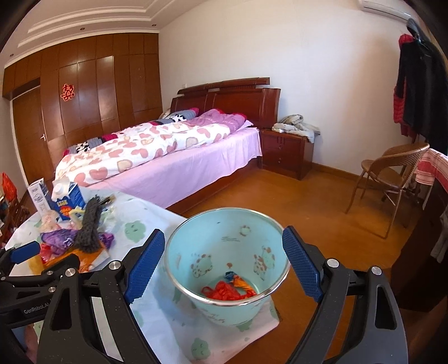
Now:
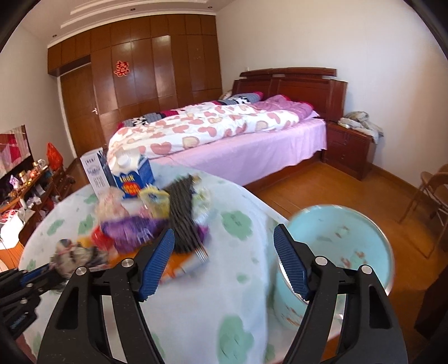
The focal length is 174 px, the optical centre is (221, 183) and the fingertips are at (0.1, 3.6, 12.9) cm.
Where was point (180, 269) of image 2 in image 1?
[92, 265]
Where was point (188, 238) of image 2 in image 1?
[90, 240]
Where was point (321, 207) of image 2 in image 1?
[214, 210]
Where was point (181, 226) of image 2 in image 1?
[84, 231]
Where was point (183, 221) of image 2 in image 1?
[86, 228]
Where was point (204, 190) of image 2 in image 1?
[112, 207]
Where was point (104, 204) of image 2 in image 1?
[44, 223]
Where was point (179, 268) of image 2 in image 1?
[91, 265]
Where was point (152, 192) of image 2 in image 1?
[77, 212]
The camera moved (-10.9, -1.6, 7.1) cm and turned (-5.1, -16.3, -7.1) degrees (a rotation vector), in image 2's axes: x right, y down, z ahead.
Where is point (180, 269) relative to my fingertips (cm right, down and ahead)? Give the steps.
Match in image 1: (92, 265)
Lens distortion: too large to triangulate
Estimated depth ~ 19.6 cm
Right of the camera ~ -5.3 cm
Down from the camera ~ 10.8 cm
Offset = (right, down, depth) - fingertips = (-5.3, 10.8, 19.6) - (0.1, 3.6, 12.9) = (-5.4, 7.2, 6.7) cm
Between the fingers? no
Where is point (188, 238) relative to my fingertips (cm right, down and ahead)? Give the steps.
Match in image 1: (90, 240)
Lens distortion: too large to triangulate
Estimated depth ~ 19.2 cm
Right of the camera ~ -3.8 cm
Down from the camera ~ 6.4 cm
Offset = (right, down, depth) - fingertips = (-3.8, 6.4, 19.2) - (0.1, 3.6, 12.9) = (-3.9, 2.8, 6.3) cm
Between the fingers? no
